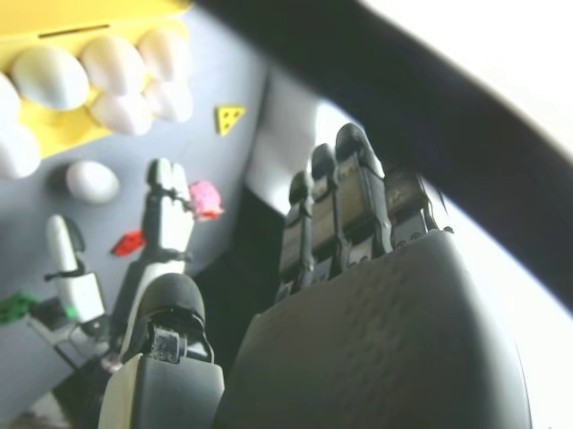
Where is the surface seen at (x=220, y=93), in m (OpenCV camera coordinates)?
(-0.103, -0.161, 0.360)

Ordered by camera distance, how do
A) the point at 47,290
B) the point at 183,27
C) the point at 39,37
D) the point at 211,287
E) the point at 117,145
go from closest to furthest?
the point at 39,37 < the point at 183,27 < the point at 117,145 < the point at 47,290 < the point at 211,287

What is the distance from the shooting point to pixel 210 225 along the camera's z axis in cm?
62.6

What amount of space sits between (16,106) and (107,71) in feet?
0.19

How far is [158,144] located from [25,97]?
0.562ft

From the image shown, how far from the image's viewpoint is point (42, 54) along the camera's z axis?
16.4cm

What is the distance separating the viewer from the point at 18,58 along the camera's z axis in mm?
161

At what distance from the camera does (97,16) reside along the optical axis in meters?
0.18

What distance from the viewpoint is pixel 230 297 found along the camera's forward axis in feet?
2.57

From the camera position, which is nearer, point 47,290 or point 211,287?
point 47,290

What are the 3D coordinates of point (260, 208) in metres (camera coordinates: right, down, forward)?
(-0.107, -0.035, 0.712)

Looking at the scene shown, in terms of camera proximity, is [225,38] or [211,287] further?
[211,287]

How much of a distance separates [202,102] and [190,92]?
2.7cm

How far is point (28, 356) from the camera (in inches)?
16.99

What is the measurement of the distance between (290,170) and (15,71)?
37.2cm

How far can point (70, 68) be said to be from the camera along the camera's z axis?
0.17 metres

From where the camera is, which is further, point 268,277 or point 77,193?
point 268,277

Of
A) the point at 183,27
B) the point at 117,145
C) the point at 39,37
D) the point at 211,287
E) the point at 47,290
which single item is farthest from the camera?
the point at 211,287

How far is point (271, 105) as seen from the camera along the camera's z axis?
44.4 cm

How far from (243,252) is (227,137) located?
0.42 m

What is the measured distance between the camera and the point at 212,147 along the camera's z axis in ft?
1.41

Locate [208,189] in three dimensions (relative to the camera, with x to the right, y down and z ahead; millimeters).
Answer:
(-153, -53, 467)

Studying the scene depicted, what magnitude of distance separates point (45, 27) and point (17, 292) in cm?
31.2
